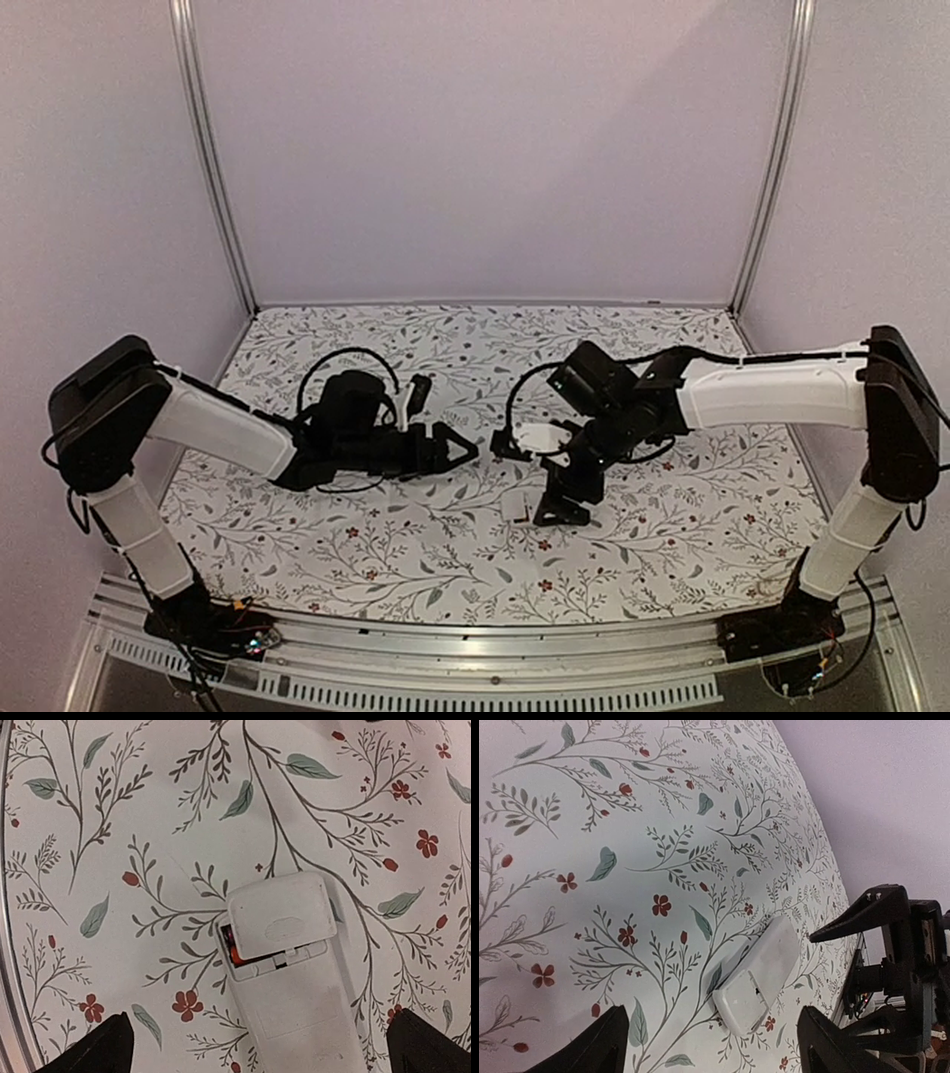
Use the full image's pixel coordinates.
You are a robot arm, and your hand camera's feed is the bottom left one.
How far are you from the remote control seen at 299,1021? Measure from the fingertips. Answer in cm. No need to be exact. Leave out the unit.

6

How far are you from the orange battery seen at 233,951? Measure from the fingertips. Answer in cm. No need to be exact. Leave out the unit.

6

